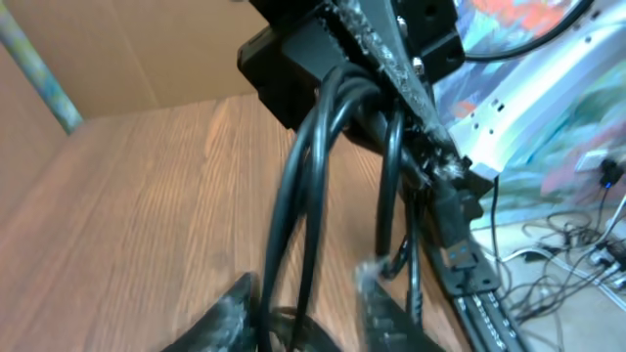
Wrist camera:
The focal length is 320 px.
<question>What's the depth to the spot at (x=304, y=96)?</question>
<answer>16.4 cm from the camera.</answer>
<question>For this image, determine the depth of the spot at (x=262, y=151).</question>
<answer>The camera is 68.2 cm from the spot at (x=262, y=151).</answer>
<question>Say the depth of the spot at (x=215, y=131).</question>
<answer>It's roughly 75.3 cm from the lens.</answer>
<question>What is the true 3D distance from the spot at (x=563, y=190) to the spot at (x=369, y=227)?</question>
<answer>About 129.6 cm apart.</answer>
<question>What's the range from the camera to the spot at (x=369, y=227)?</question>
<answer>Estimated at 51.2 cm.</answer>
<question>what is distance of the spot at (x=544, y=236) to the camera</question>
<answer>Approximately 137.7 cm.</answer>
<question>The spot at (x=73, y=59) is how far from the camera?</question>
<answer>It's roughly 75.0 cm from the lens.</answer>
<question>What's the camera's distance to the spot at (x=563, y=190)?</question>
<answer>I'd say 135.3 cm.</answer>
